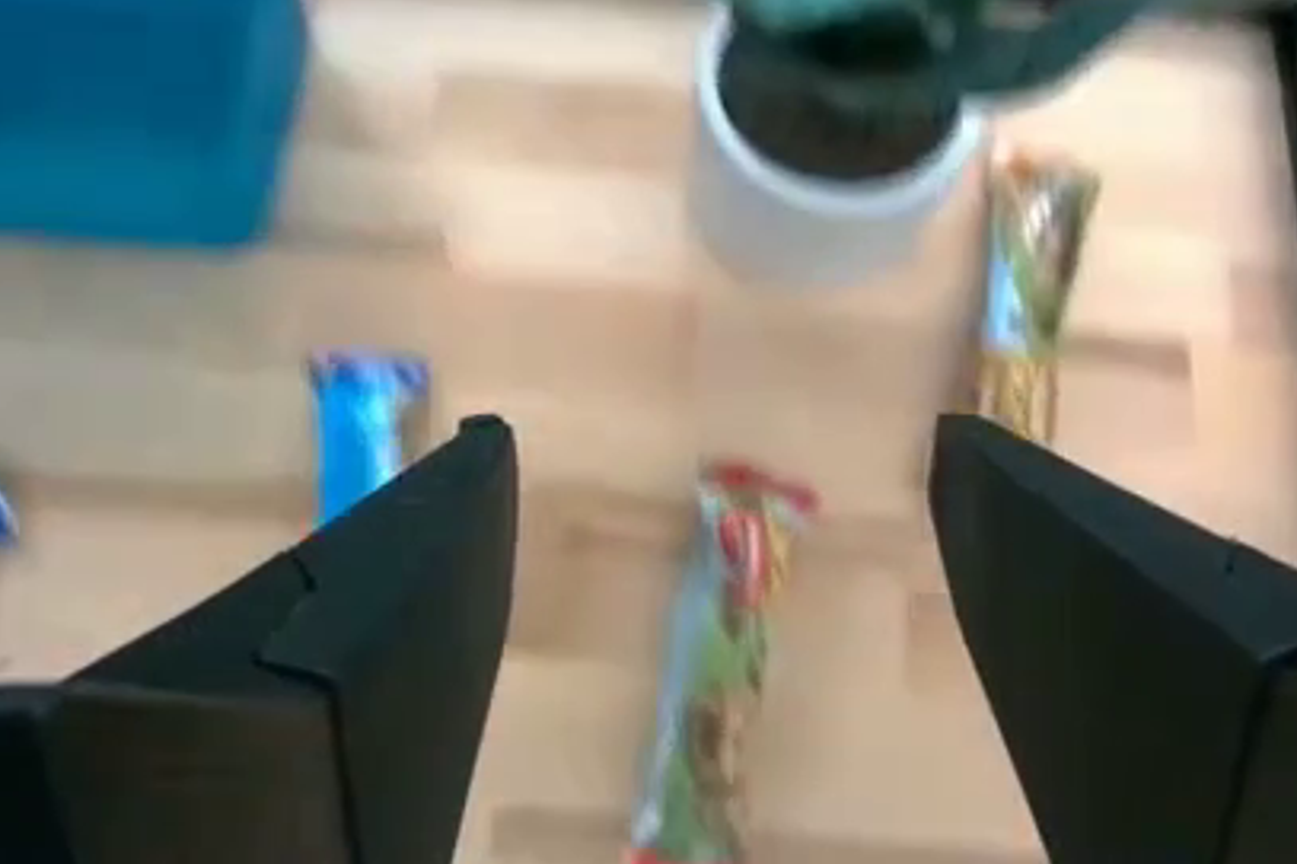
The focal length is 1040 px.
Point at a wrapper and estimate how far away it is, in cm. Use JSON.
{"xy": [760, 508], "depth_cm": 33.4}
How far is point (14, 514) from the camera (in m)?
0.355
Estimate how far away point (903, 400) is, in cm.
37.2
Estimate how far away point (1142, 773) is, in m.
0.071
